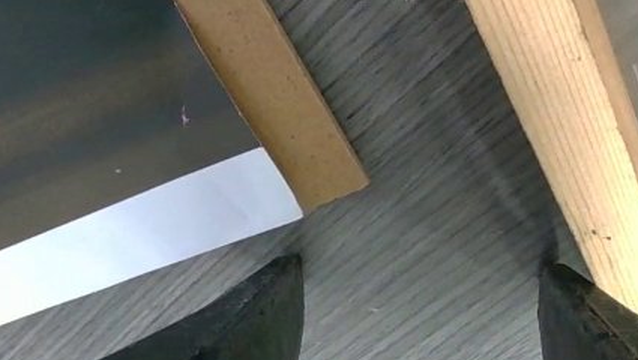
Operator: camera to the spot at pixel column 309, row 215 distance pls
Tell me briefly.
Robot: Estimated at 14.3 cm.
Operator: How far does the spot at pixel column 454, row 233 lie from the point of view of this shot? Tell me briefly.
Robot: 14.1 cm from the camera.
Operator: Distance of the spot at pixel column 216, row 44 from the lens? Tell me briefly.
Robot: Estimated at 11.9 cm.
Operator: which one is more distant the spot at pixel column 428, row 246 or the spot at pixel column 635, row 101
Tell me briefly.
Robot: The spot at pixel column 428, row 246, I'd say.
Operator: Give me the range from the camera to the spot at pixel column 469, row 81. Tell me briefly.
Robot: Depth: 12.1 cm.
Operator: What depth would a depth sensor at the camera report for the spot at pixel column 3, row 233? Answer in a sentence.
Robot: The spot at pixel column 3, row 233 sits about 14.9 cm away.
